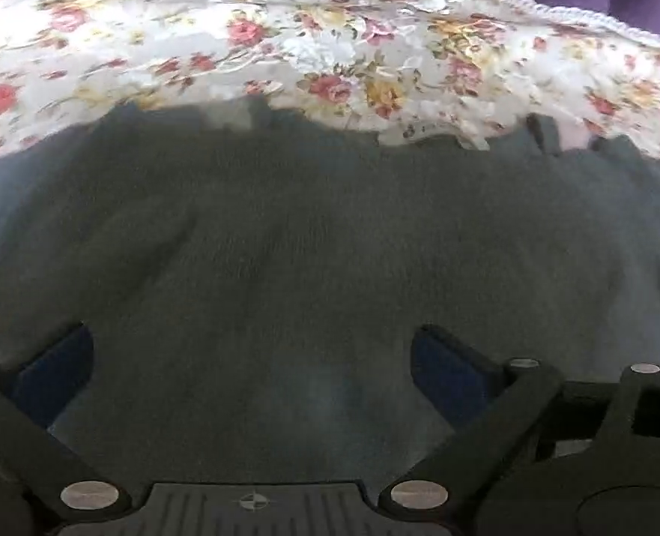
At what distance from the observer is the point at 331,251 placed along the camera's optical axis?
0.206 metres

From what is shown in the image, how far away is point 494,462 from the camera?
7.3 centimetres

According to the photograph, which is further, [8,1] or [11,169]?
[8,1]

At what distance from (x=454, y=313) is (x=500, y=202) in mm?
71

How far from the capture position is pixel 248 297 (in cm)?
18.7

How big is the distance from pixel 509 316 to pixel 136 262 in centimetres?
13.4

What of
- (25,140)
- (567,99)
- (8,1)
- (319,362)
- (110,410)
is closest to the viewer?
(110,410)

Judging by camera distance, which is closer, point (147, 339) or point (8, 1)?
point (147, 339)

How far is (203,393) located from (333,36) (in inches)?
9.40

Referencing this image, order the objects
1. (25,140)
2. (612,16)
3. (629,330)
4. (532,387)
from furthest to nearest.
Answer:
(612,16)
(25,140)
(629,330)
(532,387)

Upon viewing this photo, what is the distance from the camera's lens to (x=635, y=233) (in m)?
0.240

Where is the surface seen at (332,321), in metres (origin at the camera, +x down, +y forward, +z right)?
(0.018, 0.187, 0.001)

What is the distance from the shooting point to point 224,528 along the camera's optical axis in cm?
5.9

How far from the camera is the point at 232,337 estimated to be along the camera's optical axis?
177mm

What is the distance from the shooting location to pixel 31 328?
0.532 ft

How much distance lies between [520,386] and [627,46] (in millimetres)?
420

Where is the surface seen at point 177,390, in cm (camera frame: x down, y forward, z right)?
(3.8, 16.1, -4.5)

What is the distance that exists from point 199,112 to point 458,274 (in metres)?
0.140

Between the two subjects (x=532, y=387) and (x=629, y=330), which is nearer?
(x=532, y=387)

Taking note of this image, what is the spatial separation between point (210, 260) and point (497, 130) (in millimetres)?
188

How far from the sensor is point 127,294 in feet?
0.586

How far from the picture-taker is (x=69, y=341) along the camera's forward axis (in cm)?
11.4

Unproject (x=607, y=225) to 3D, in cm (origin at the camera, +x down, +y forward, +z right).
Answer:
(-1.6, 23.9, 13.1)
